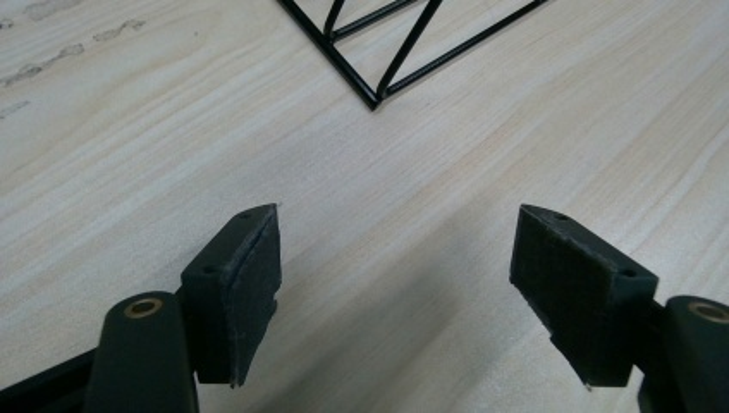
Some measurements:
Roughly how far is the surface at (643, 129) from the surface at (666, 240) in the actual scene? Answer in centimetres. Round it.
5

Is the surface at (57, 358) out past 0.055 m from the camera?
yes

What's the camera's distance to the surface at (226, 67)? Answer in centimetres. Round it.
14

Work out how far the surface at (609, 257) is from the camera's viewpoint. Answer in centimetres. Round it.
7

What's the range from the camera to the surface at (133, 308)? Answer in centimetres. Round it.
6

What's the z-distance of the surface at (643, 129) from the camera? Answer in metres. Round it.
0.16

